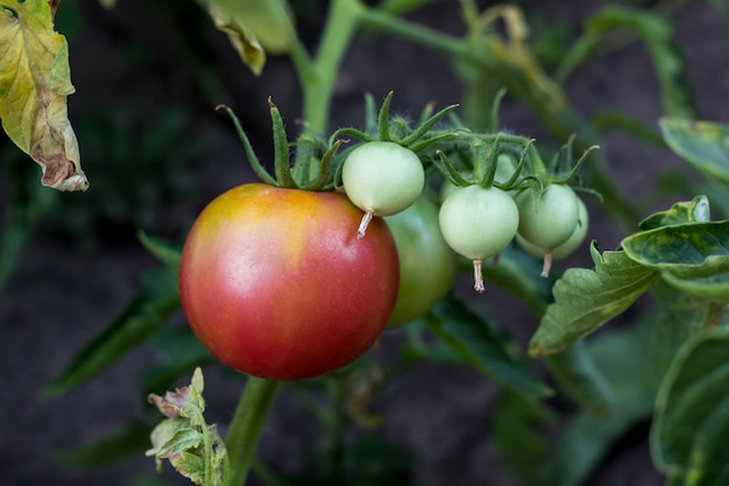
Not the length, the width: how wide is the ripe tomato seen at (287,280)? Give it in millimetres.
67 mm
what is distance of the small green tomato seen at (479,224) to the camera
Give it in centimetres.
40.1 cm
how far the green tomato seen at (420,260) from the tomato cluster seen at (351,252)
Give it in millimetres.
49 mm
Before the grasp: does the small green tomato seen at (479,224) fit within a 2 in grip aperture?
yep
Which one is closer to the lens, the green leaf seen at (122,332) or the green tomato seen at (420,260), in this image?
the green tomato
